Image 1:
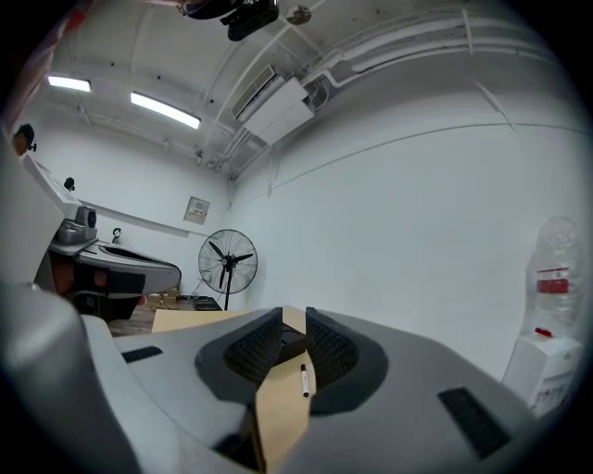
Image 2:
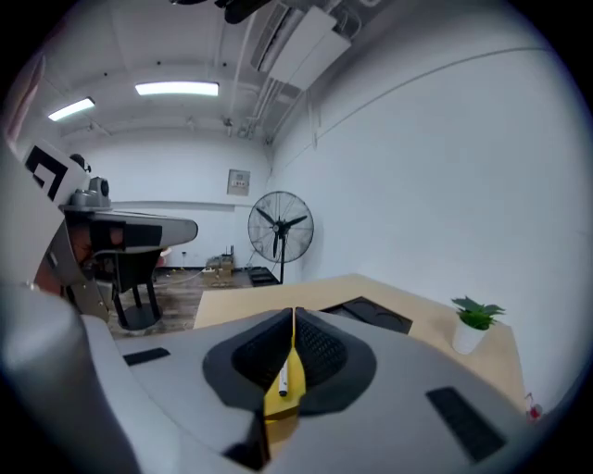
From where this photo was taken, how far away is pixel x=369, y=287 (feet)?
Approximately 2.4 feet
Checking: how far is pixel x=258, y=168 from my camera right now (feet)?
Approximately 9.1 feet
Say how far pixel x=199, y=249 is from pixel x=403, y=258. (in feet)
Approximately 10.4 feet
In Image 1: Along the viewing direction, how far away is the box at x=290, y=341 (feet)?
Approximately 1.5 feet
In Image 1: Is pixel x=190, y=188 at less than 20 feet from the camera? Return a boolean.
True
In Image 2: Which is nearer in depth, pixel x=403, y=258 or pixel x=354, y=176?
Pixel x=403, y=258
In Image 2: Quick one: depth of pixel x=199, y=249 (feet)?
Approximately 8.3 feet
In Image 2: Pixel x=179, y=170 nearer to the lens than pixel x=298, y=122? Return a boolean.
False
